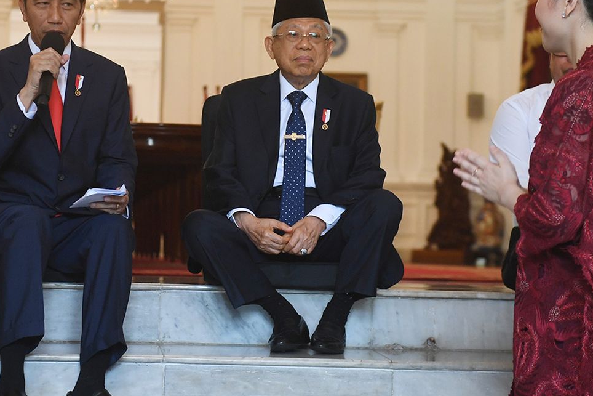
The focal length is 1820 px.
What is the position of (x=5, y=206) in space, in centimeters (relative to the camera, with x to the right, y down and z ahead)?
(-89, 3, 561)

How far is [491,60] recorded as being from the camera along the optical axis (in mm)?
18242

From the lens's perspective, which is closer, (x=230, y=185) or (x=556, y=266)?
(x=556, y=266)

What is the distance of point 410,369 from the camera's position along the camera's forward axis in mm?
5632

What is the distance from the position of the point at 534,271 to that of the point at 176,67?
46.0 feet

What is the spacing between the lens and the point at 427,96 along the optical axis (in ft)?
59.2

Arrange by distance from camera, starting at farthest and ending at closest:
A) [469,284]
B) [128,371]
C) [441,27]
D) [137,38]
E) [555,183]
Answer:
[137,38] → [441,27] → [469,284] → [128,371] → [555,183]

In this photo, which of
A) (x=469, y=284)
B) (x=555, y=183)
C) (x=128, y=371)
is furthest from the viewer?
(x=469, y=284)

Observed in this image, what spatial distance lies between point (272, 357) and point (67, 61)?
1.31 metres

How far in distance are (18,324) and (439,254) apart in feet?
38.6

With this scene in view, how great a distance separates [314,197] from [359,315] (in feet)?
1.52

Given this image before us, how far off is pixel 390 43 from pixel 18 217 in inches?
507

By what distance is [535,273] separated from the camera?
361cm

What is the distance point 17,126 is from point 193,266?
1.30m

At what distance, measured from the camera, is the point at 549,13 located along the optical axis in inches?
146

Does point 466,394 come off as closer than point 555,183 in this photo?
No

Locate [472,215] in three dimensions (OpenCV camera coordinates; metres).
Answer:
(1.70, 0.17, 17.58)

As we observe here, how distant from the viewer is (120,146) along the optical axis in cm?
613

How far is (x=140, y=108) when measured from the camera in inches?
983

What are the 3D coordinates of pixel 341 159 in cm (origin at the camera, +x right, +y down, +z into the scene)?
(16, -14, 656)

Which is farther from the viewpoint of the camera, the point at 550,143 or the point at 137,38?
the point at 137,38

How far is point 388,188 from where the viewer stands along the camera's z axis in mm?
17633

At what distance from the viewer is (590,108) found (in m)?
3.37
